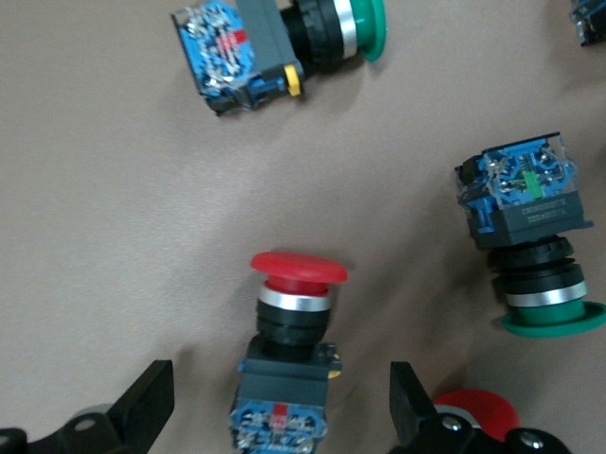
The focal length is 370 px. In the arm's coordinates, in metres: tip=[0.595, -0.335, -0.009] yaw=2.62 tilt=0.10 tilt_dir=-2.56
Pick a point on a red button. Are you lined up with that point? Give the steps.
Red button: at (288, 354)
Where the gripper would land: (282, 369)
Gap right in the image ~ 0.003 m
Gap up in the image ~ 0.015 m
Image right, in the arm's axes = (cos(yaw), sin(yaw)) = (cos(2.62), sin(2.62)) = (-0.867, 0.498)
Image up, in the arm's axes = (-sin(yaw), cos(yaw)) = (-0.498, -0.867)
Move = gap right * image right + gap up * image up = 0.003 * (-0.867, 0.498) + 0.015 * (-0.498, -0.867) = (-0.010, -0.012) m
Goal = tip + move = (0.595, -0.335) + (-0.010, -0.012) = (0.585, -0.347) m
Length of the move = sqrt((-0.010)**2 + (-0.012)**2) = 0.016 m
Lined up (within 0.02 m)? 0.016 < 0.02, so yes
